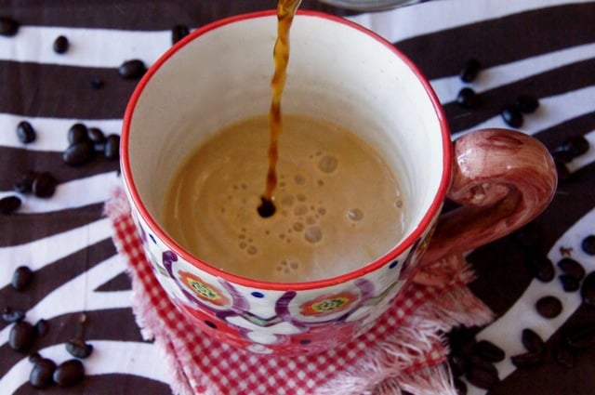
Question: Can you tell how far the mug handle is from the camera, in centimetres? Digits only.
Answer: 34.3

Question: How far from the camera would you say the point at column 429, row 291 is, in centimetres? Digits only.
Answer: 39.1

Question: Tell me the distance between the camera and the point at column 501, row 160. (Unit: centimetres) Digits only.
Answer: 32.1

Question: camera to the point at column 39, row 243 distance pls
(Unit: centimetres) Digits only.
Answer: 40.9

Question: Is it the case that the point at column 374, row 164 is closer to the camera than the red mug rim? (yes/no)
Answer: no

